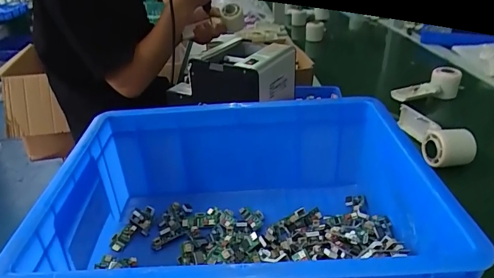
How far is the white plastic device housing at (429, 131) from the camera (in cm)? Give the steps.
Opposite edges: (397, 122), (475, 154)
Physical size ≈ 13.8 cm
Size in pixels = √((475 − 397)² + (154 − 122)²) = 84 px
Focal length ≈ 390 px
Distance = focal length × physical size / size in pixels = 390 × 13.8 / 84 = 64.1 cm
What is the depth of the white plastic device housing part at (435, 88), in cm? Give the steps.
Opposite edges: (390, 91), (459, 88)
Physical size ≈ 14.4 cm
Size in pixels = √((459 − 390)² + (91 − 88)²) = 69 px
Distance = focal length × physical size / size in pixels = 390 × 14.4 / 69 = 81.4 cm
